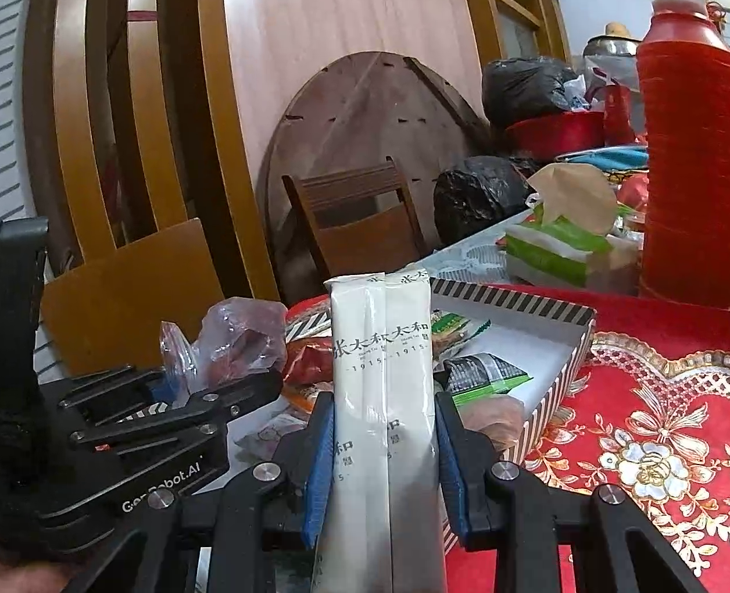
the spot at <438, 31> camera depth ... 131.5 cm
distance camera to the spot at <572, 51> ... 199.6 cm
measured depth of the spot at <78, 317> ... 54.3 cm
